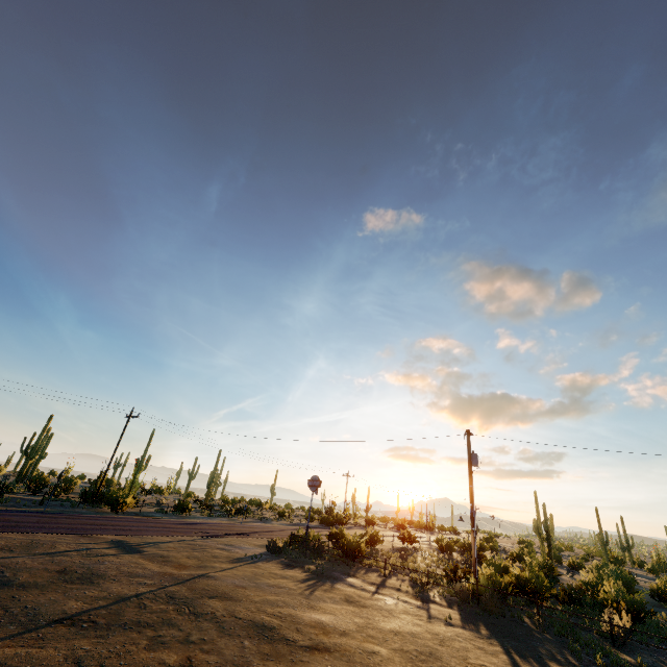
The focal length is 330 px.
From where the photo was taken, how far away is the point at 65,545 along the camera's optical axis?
1377 centimetres

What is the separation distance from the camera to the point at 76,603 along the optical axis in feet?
28.6

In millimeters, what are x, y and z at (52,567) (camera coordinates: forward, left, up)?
(10945, 9218, -7679)

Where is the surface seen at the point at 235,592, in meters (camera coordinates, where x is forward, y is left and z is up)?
(11.37, 3.36, -8.83)

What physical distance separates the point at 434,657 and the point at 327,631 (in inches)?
116

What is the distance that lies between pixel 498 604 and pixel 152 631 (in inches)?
568

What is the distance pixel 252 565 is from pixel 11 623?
10.2m

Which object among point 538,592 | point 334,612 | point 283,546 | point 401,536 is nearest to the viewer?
point 334,612

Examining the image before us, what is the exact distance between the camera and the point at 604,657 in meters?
11.3

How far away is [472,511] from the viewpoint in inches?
719

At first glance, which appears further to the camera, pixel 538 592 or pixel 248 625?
pixel 538 592

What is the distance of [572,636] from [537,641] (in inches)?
66.5

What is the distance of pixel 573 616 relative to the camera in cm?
1672

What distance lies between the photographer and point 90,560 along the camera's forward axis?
40.5 feet

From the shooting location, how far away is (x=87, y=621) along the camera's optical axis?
793cm

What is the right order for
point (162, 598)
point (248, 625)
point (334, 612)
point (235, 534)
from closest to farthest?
point (248, 625) < point (162, 598) < point (334, 612) < point (235, 534)

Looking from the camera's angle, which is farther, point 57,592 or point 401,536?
point 401,536

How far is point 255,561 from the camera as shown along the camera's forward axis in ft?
55.5

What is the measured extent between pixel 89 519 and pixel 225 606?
1690 cm

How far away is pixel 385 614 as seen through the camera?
39.3ft

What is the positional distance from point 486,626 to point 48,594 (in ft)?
47.7

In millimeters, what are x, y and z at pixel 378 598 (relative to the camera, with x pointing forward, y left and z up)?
(13773, -1872, -10954)

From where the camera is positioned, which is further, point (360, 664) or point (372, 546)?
point (372, 546)
